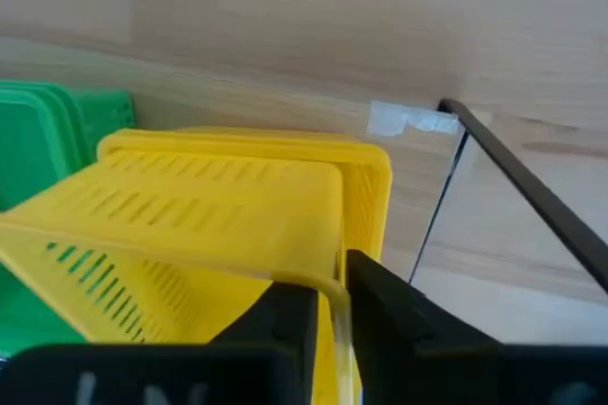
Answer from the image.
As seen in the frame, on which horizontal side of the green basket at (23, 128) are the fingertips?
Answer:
Right
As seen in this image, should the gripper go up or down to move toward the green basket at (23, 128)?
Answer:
Up
